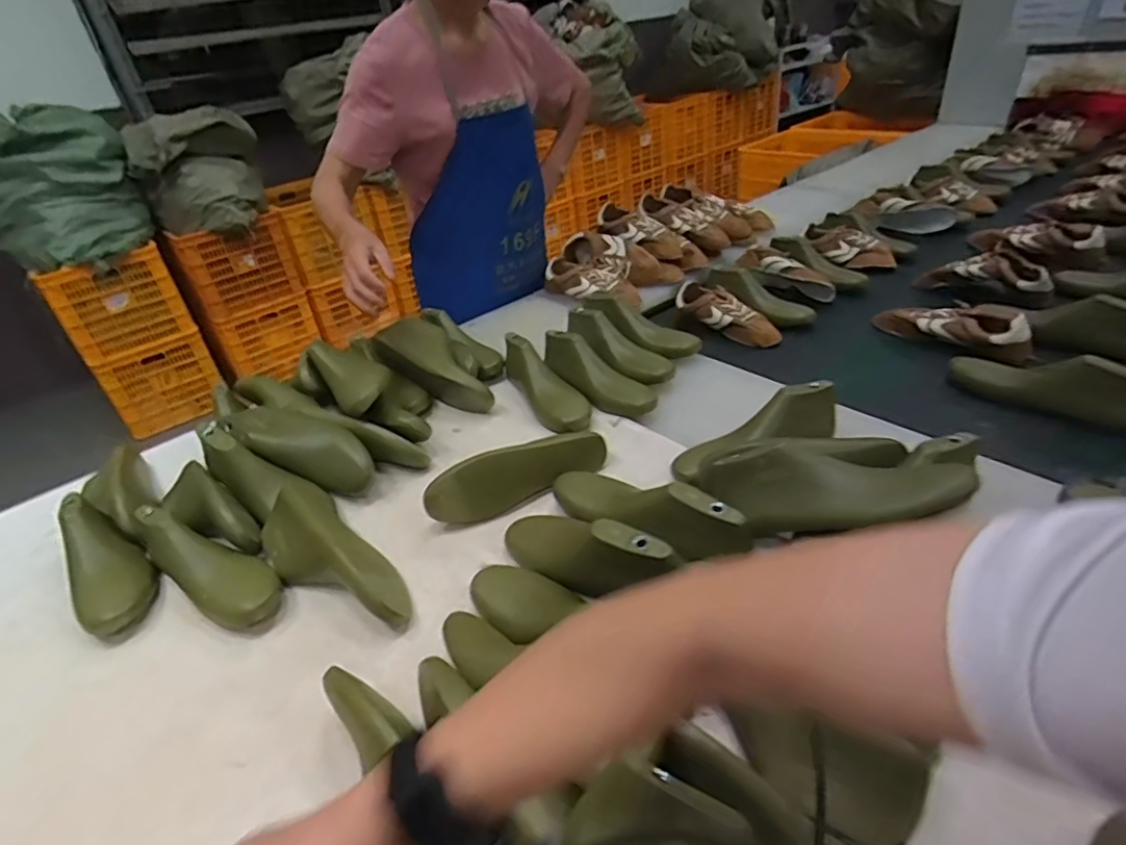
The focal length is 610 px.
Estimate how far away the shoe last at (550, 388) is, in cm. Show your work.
Opposite edges: (505, 337), (590, 424)
Actual size ≈ 19.3 cm
Size in pixels = √((590 - 505)² + (424 - 337)²) = 122 px
Depth = focal length · actual size / size in pixels = 610 · 19.3 / 122 = 96.5 cm
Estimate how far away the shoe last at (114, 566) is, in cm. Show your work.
Opposite edges: (78, 493), (103, 640)
Actual size ≈ 18.3 cm
Size in pixels = √((103 - 78)² + (640 - 493)²) = 149 px
Depth = focal length · actual size / size in pixels = 610 · 18.3 / 149 = 74.9 cm
